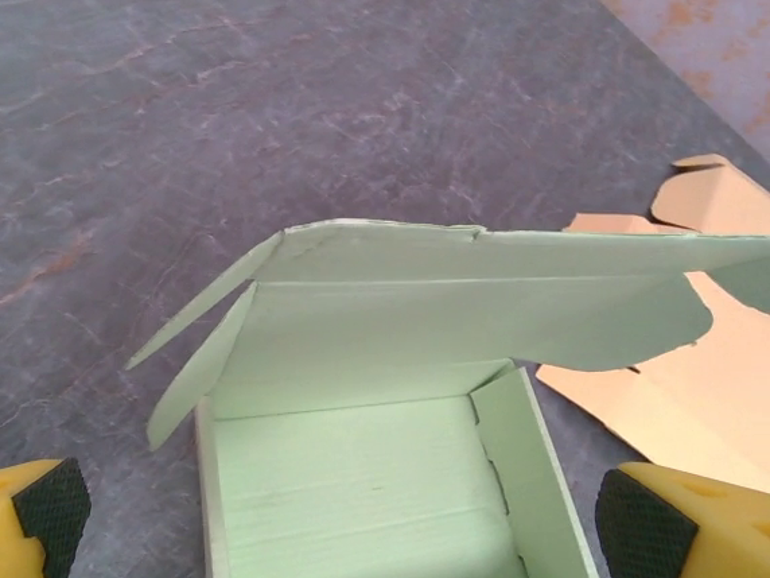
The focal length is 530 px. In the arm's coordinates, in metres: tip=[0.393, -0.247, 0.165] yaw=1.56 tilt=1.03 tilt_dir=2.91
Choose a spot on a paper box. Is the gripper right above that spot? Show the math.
Paper box: pixel (382, 476)
Going straight down, the gripper lands at: (227, 554)
Error right in the image ≈ 0.071 m
Error up in the image ≈ 0.035 m
Image right, in the arm's axes = (cos(yaw), sin(yaw)) = (cos(1.56), sin(1.56)) = (0.011, 1.000)
Image up, in the arm's axes = (-sin(yaw), cos(yaw)) = (-1.000, 0.011)
Move = error right × image right + error up × image up = 0.071 × (0.011, 1.000) + 0.035 × (-1.000, 0.011) = (-0.034, 0.071) m
Goal = tip + move = (0.393, -0.247) + (-0.034, 0.071) = (0.359, -0.176) m
Distance to move = √((-0.034)² + 0.071²) = 0.079 m
Lined up (within 0.02 m)? 0.079 ≥ 0.02, so no
